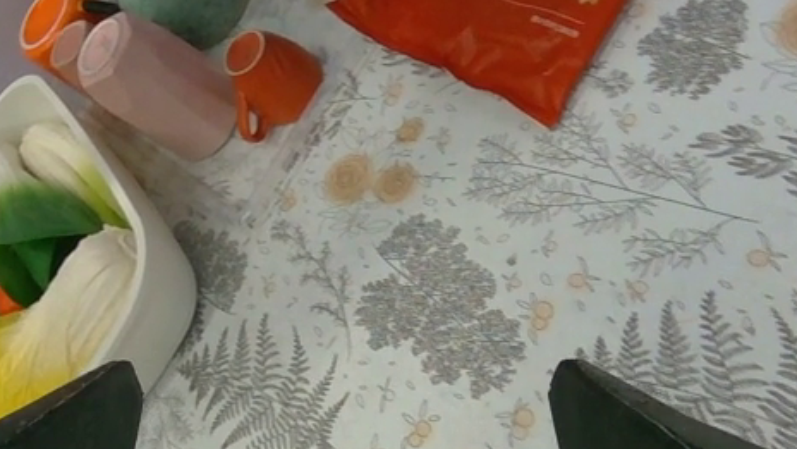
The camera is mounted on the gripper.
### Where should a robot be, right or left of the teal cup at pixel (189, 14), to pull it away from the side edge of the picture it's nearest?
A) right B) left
A

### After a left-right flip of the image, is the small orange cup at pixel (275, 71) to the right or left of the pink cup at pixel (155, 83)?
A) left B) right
A

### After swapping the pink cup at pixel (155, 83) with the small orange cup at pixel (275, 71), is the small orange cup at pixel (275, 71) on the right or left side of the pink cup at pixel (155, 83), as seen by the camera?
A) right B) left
B

